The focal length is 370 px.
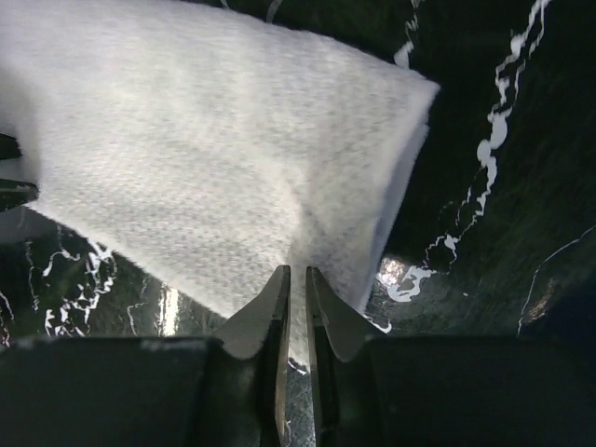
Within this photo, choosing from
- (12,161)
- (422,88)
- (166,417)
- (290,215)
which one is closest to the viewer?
(166,417)

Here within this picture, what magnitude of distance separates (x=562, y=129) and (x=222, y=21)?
0.424ft

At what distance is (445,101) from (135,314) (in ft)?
0.727

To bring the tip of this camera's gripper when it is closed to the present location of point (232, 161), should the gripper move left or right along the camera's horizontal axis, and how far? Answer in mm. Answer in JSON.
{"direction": "left", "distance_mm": 29}

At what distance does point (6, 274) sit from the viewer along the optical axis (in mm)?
285

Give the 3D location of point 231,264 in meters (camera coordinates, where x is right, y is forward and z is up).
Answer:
(-0.034, 0.178, -0.018)

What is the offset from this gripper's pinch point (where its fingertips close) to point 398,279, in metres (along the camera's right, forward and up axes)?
(0.044, 0.011, -0.004)

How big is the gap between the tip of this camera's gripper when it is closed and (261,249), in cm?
2.9

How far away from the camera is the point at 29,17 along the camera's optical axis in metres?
0.177

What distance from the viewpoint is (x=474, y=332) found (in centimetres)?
15.5

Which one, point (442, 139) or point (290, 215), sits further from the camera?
point (290, 215)

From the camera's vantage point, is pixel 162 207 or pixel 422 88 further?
pixel 162 207

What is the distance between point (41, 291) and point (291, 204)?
233 millimetres

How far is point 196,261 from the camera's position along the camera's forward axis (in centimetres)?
18.5

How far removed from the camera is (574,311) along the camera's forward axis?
0.137m

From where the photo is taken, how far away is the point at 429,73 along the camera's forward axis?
0.126 meters

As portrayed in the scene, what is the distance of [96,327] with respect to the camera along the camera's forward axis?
0.264 meters

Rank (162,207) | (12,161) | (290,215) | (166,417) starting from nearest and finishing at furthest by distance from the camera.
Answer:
(166,417), (290,215), (162,207), (12,161)

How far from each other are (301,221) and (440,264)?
0.061 meters

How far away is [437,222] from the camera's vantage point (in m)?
0.144

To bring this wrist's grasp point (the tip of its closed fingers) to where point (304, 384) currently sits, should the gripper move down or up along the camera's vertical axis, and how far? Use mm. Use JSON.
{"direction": "down", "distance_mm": 69}

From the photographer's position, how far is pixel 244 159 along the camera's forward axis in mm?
161

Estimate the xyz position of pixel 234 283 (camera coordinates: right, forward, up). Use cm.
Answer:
(-3.3, 17.9, -2.8)

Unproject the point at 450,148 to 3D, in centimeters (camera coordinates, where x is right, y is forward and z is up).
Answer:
(5.4, 13.3, 2.9)

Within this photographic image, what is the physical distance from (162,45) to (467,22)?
12.1 cm

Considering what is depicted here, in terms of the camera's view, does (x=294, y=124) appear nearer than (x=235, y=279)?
Yes
